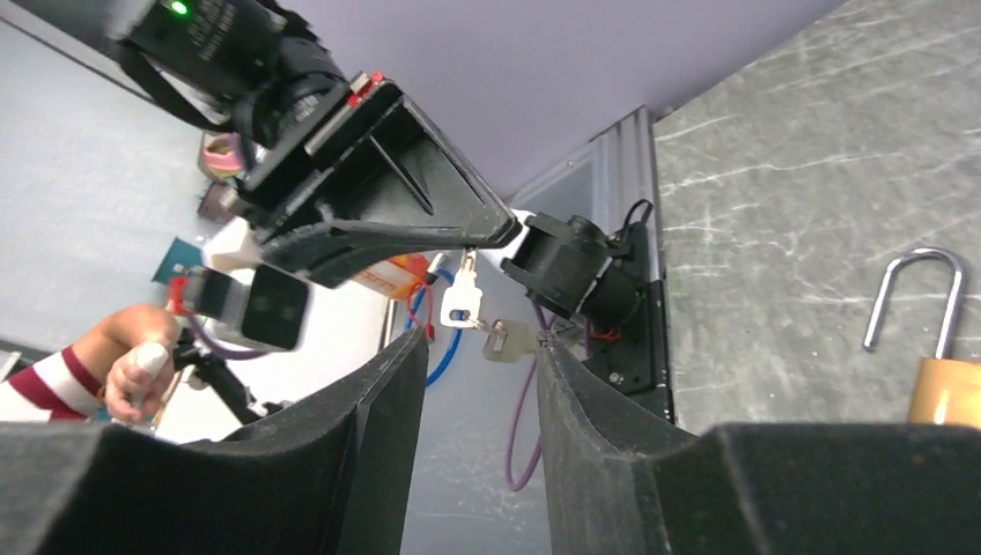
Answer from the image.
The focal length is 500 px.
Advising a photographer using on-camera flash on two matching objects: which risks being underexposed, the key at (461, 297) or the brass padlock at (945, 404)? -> the brass padlock
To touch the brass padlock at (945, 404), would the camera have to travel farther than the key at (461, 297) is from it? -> yes
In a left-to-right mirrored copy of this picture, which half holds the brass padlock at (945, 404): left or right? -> left
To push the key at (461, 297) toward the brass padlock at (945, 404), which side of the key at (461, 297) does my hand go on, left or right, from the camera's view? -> left
